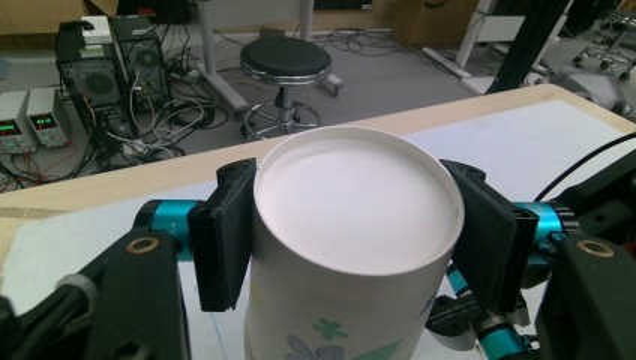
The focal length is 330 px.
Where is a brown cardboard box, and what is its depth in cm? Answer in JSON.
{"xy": [431, 21], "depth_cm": 240.4}
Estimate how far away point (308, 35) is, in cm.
186.9
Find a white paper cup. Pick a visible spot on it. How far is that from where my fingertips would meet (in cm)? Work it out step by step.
Where the fingertips would meet: pixel (345, 201), depth: about 11.4 cm
White paper cup: pixel (359, 221), depth: about 8.3 cm
Forward = object depth - fingertip depth = 8.3 - 11.4 = -3.1 cm
Right of the fingertips: about 0.1 cm
Down from the fingertips: about 0.3 cm
Straight-line distance = sqrt(forward^2 + right^2 + down^2) = sqrt((-3.1)^2 + 0.1^2 + 0.3^2) = 3.1 cm
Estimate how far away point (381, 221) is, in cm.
8.4
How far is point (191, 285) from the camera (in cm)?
25.5
